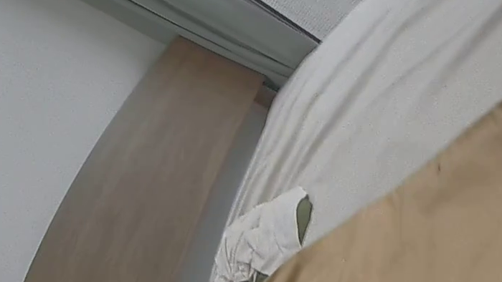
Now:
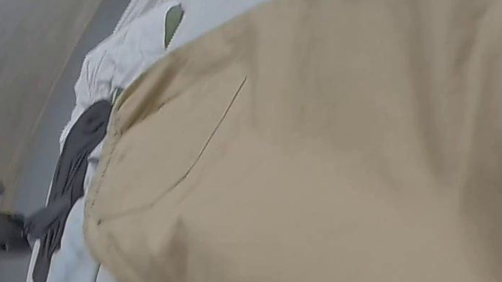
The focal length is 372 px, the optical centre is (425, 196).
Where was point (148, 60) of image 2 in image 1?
[283, 254]
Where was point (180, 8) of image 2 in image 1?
[308, 201]
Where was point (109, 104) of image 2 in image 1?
out of view
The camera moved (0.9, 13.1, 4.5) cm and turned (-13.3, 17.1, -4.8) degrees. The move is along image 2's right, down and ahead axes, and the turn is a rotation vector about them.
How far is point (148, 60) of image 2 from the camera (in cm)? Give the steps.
Match in image 1: (283, 254)
Lens distortion: too large to triangulate
Depth by eye: about 42.5 cm
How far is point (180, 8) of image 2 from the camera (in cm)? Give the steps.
Match in image 1: (308, 201)
Lens distortion: too large to triangulate
Depth by eye: about 44.9 cm
